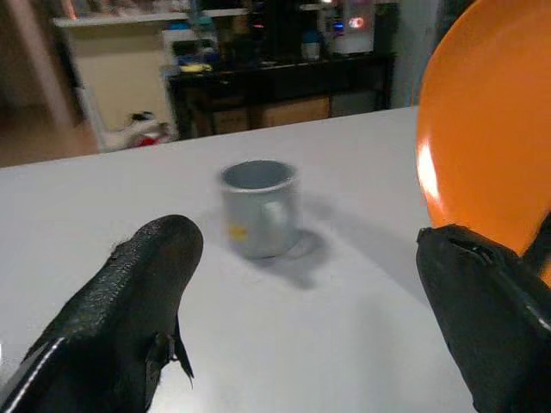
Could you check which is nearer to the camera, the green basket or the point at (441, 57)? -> I can't find the green basket in this picture.
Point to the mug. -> (256, 206)
